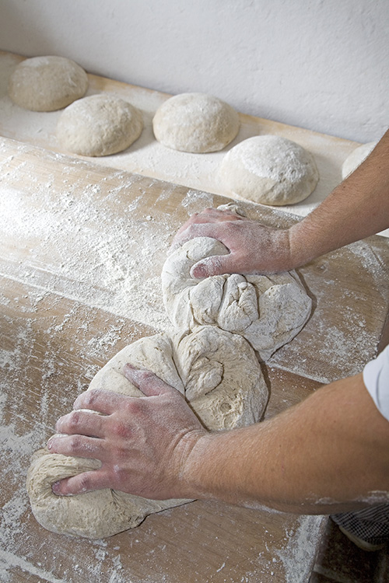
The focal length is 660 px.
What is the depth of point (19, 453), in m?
0.671
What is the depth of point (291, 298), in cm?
75.7
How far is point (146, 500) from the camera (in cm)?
62.6
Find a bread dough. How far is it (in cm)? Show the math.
Pixel: (205, 389)
Edge pixels: (43, 525), (242, 338)
Size in pixels = sqrt((242 - 43)**2 + (525 - 338)**2) = 273 px
Actual size ~ 28.0 cm
Distance = focal length * actual size / size in pixels = 660 * 28.0 / 273 = 67.7 cm
